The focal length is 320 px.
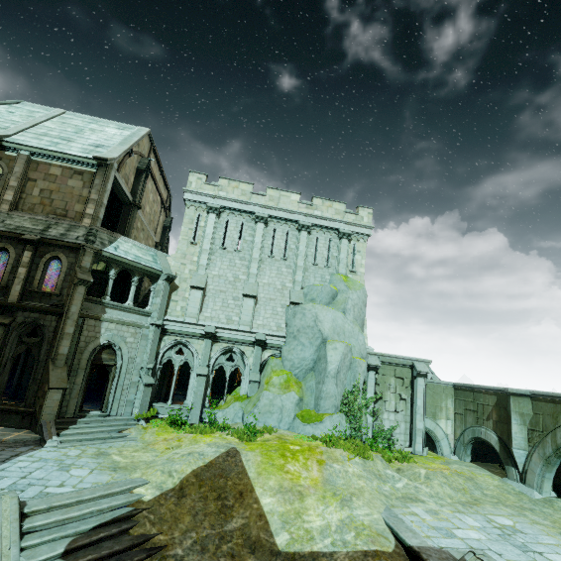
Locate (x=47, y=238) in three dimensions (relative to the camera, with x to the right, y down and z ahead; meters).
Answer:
(-12.03, -2.12, 16.46)

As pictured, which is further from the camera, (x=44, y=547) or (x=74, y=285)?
(x=74, y=285)

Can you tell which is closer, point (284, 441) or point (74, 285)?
point (284, 441)

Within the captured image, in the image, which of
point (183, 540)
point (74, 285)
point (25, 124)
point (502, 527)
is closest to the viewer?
point (183, 540)

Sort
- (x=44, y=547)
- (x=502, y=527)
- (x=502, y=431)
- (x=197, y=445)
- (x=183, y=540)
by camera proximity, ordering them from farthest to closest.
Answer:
(x=502, y=431) > (x=197, y=445) > (x=502, y=527) > (x=183, y=540) > (x=44, y=547)

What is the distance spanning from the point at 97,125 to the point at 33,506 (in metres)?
23.8

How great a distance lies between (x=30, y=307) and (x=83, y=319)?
7.59ft

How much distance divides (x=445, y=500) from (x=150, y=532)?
459 inches

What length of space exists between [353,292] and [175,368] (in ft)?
41.0

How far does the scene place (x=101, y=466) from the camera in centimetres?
1178

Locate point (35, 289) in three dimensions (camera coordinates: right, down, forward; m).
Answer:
(-12.23, 0.51, 15.83)

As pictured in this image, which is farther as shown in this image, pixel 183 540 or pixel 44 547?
pixel 183 540

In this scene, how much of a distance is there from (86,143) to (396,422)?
88.1 feet

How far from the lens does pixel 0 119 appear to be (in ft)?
68.5

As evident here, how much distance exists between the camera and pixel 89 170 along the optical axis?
19074mm

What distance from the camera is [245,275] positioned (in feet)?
71.4

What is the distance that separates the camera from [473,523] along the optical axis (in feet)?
36.1

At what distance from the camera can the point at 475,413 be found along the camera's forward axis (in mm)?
19781

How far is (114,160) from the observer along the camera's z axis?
770 inches

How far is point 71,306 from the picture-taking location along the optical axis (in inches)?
616

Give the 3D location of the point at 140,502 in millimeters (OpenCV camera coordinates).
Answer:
(-4438, 7046, 9803)

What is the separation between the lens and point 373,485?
12.8 meters

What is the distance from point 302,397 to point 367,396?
15.4 ft
